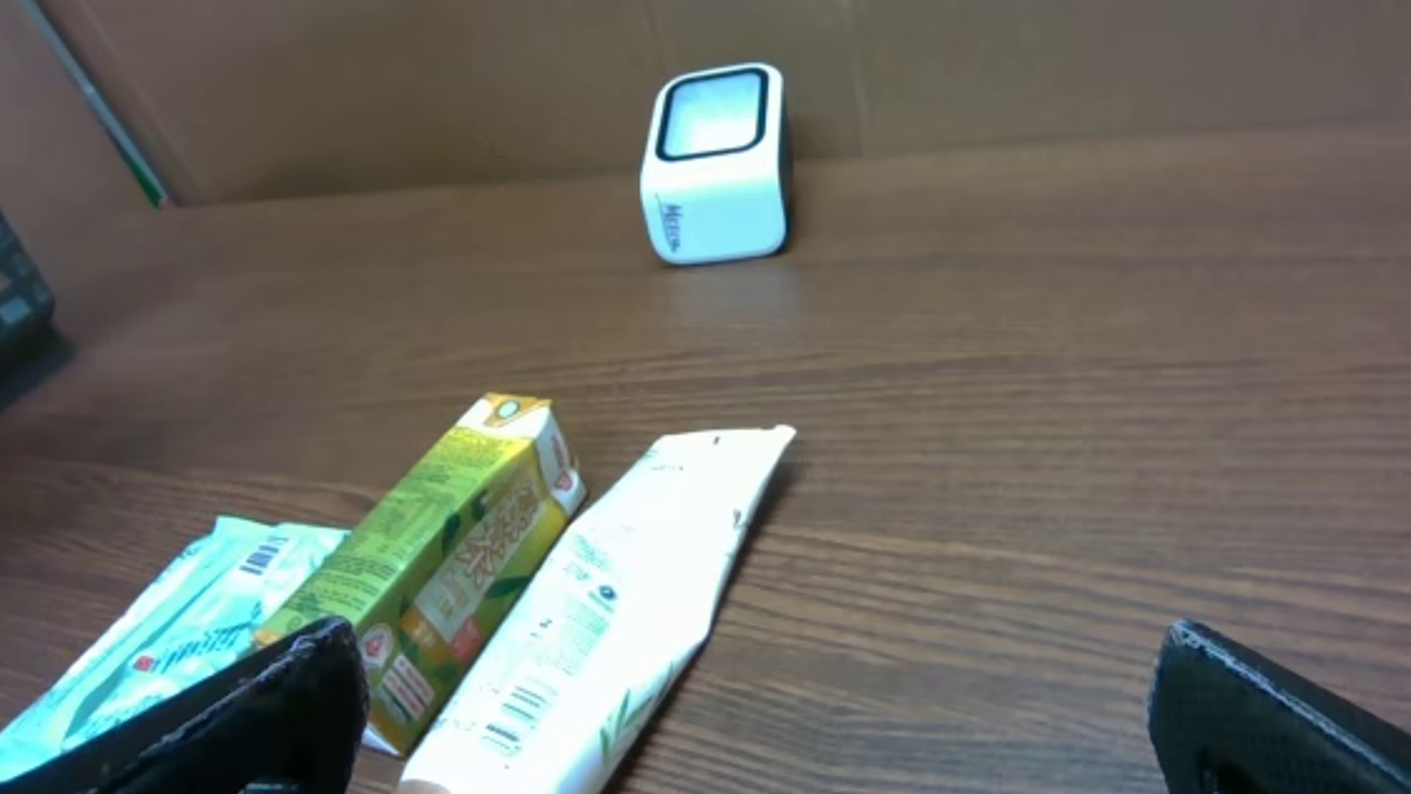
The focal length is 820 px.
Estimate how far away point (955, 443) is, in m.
0.35
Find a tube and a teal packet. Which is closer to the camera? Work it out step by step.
Tube: at (601, 634), depth ≈ 27.2 cm
Teal packet: at (177, 636), depth ≈ 31.7 cm
Comparison: 27.2 < 31.7
Closer: tube
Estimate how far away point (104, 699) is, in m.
0.30
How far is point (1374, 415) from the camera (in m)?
0.32
